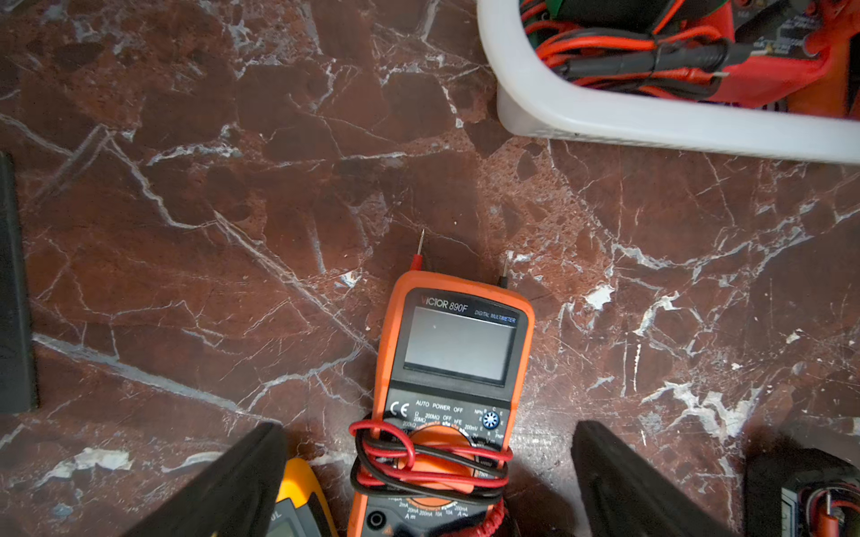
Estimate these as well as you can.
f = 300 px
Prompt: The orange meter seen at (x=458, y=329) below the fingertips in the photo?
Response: no

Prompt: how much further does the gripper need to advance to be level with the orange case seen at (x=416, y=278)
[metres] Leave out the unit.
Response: 0.076

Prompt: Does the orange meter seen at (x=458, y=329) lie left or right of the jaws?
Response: right

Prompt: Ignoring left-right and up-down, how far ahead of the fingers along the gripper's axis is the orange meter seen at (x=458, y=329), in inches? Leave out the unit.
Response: 2.6

